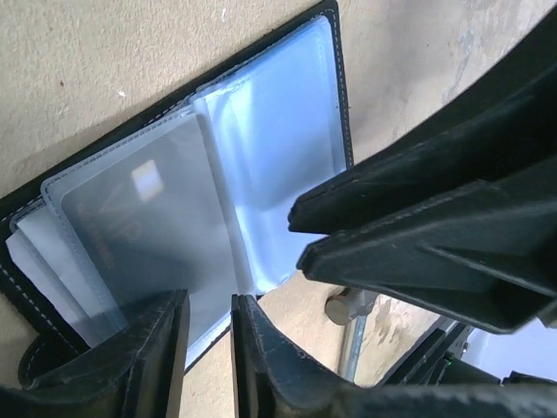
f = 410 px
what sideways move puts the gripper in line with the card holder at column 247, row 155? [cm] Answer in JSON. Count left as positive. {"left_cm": -1.5}
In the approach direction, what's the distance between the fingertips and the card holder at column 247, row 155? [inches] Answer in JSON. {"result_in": 1.6}
